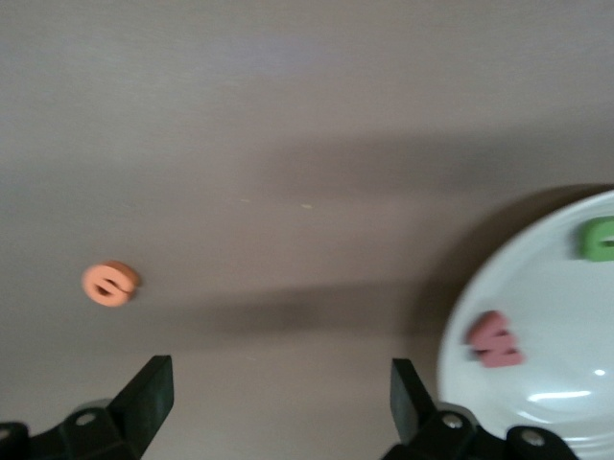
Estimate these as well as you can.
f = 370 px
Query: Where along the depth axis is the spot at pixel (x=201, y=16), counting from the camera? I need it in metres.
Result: 0.175 metres
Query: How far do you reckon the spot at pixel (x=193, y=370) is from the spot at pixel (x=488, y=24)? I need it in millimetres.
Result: 254 millimetres
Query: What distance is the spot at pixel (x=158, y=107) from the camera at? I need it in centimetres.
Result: 18.8 centimetres
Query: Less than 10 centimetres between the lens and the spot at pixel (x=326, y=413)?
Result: No
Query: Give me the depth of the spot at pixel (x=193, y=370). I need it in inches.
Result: 9.3 inches
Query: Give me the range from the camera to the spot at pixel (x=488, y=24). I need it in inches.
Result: 6.9 inches
